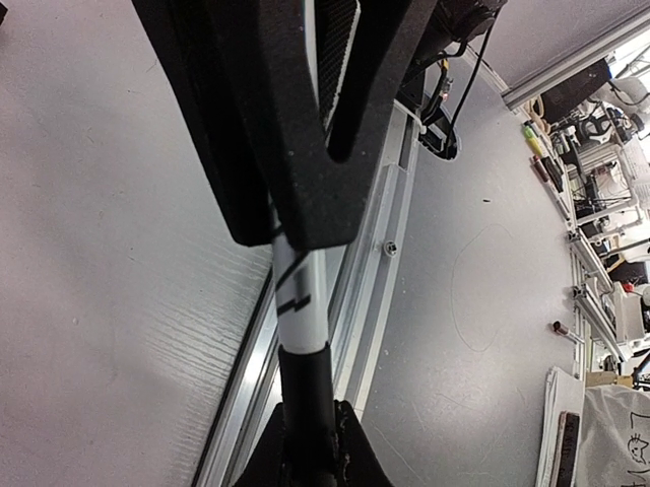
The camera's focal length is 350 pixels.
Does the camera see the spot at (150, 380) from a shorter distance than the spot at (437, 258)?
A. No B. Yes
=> B. Yes
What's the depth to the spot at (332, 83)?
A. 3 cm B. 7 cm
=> B. 7 cm
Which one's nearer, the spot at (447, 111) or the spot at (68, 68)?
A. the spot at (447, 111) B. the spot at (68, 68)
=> B. the spot at (68, 68)
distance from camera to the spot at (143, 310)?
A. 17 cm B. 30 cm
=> A. 17 cm
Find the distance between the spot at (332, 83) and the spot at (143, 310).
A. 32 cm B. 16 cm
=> B. 16 cm
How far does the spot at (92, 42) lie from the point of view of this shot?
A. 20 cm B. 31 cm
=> A. 20 cm
